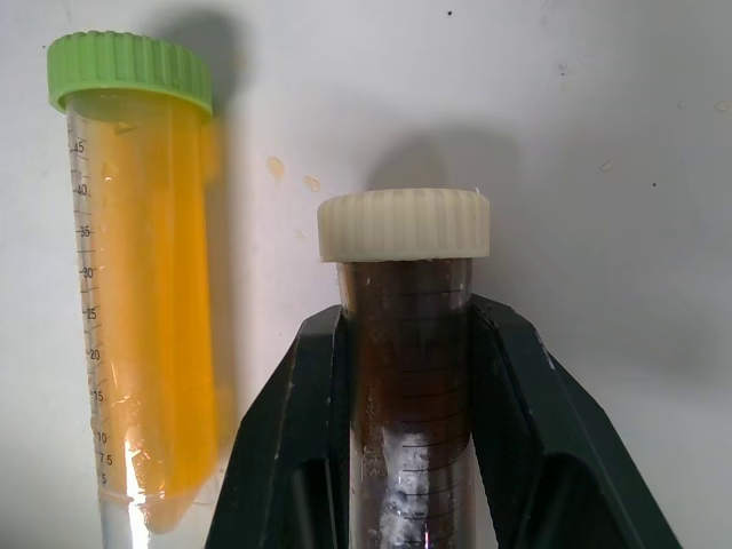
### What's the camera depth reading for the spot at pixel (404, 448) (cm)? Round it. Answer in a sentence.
I'd estimate 8 centimeters.

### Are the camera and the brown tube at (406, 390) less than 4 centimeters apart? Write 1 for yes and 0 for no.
0

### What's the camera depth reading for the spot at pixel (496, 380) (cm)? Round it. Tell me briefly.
7 centimeters from the camera.

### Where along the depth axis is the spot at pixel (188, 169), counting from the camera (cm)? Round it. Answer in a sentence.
That's 10 centimeters.

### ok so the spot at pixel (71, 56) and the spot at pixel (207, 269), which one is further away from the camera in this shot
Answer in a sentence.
The more distant is the spot at pixel (207, 269).

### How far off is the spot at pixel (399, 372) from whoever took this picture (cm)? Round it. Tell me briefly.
Approximately 8 centimeters.

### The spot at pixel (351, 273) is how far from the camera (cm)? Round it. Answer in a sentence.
It's roughly 9 centimeters from the lens.

